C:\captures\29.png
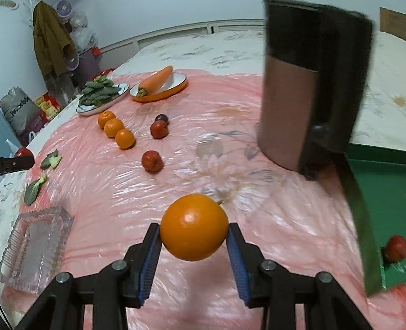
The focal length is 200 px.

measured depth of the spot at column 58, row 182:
30.8cm
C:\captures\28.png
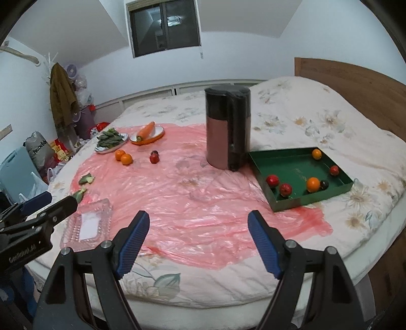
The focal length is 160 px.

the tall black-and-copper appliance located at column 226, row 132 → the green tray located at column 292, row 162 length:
24.8cm
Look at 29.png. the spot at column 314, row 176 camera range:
24.9cm
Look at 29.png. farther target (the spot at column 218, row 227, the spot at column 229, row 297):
The spot at column 229, row 297
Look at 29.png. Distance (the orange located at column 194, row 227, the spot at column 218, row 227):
1.3cm
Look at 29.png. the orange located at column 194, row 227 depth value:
9.7cm
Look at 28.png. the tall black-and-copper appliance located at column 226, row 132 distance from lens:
40.7cm
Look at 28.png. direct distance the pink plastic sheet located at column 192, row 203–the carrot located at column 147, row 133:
47.1cm
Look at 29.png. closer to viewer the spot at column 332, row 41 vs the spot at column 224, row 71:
The spot at column 332, row 41
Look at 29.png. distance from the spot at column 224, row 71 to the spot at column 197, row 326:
61.0cm
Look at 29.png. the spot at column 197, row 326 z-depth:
12.6cm
